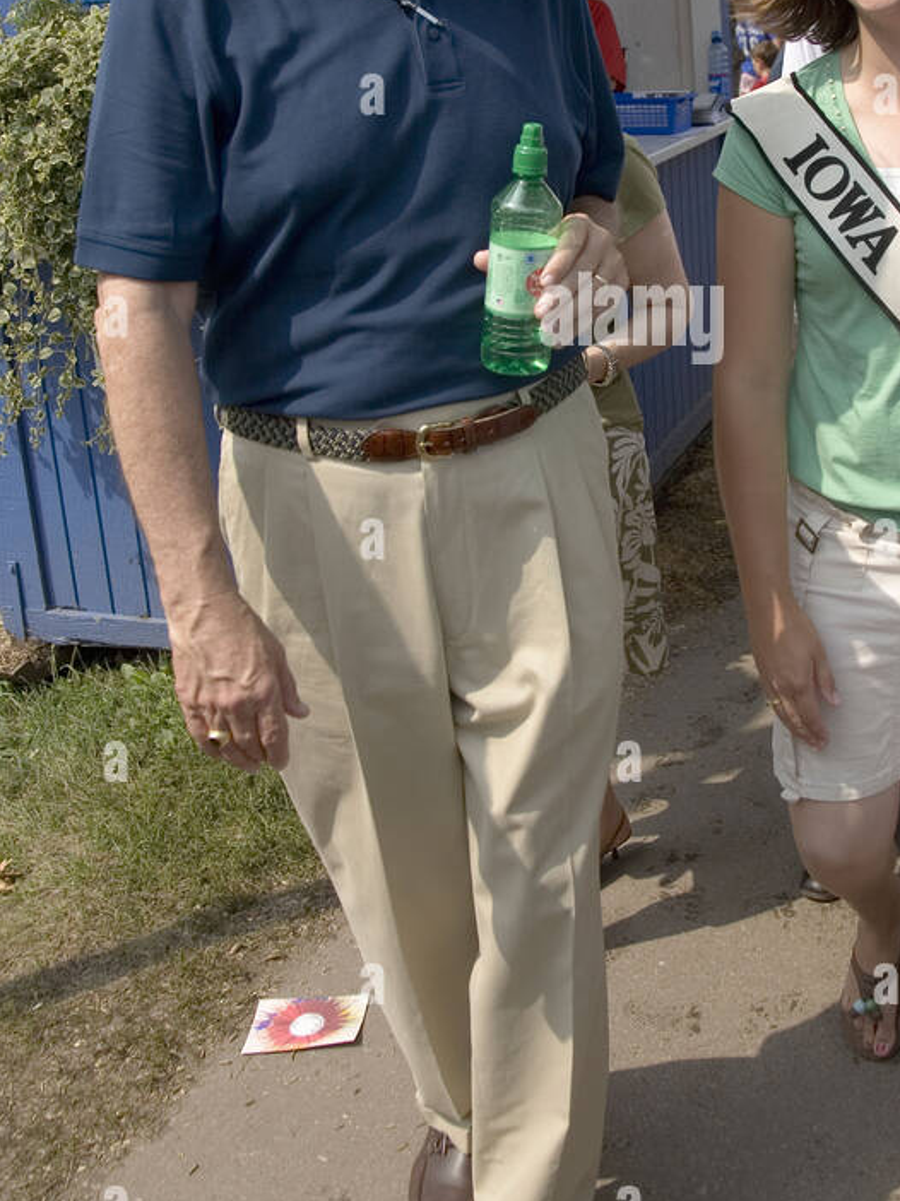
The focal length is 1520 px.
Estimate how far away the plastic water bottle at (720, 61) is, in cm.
823.4
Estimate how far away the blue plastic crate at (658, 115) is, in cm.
694.9
